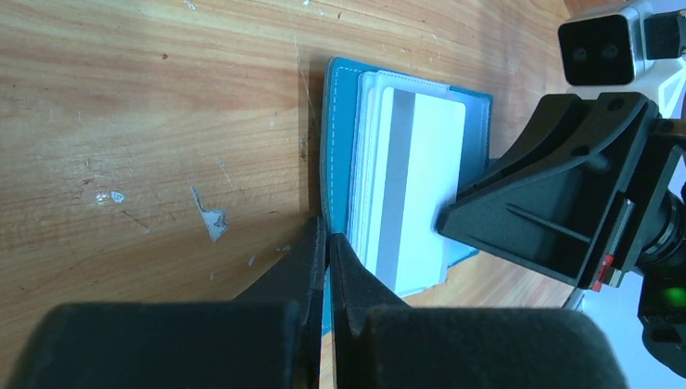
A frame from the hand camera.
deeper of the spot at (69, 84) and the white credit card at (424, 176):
The white credit card at (424, 176)
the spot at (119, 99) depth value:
9.4cm
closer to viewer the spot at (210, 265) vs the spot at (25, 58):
The spot at (25, 58)
